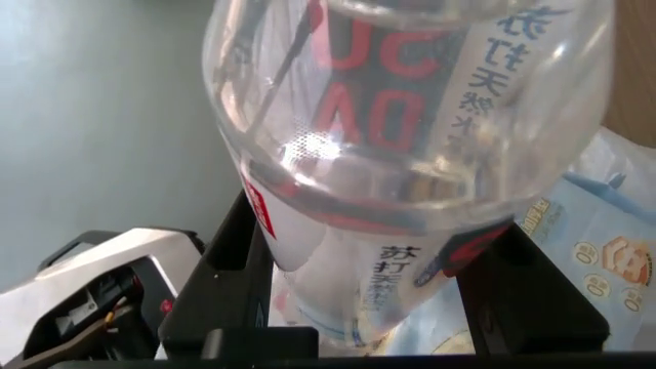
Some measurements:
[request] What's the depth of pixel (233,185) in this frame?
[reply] I'd say 94.6cm.
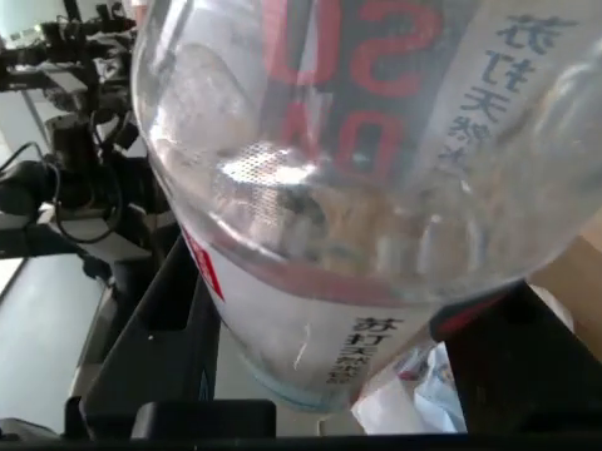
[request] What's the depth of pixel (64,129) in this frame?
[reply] I'd say 56.2cm.
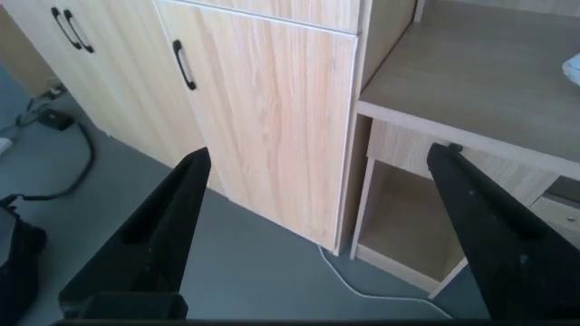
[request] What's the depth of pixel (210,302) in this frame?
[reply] I'd say 92.6cm.
